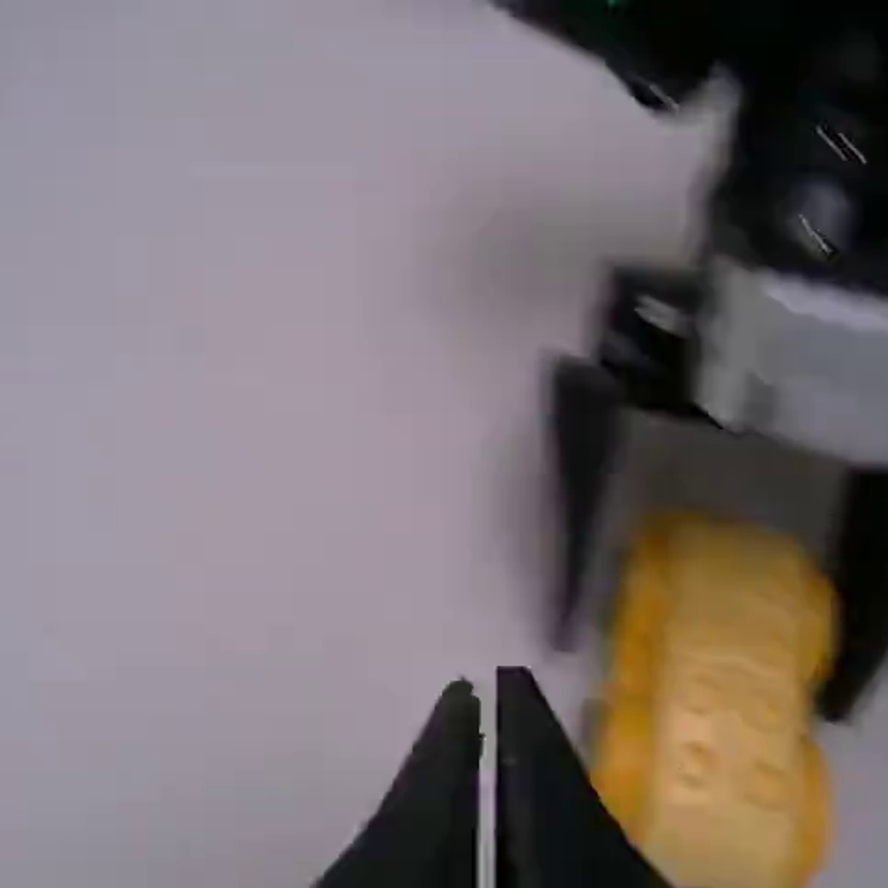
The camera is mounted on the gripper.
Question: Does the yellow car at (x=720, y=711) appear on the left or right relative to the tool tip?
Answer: right

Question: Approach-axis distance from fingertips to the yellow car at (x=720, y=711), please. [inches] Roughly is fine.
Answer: 2 in

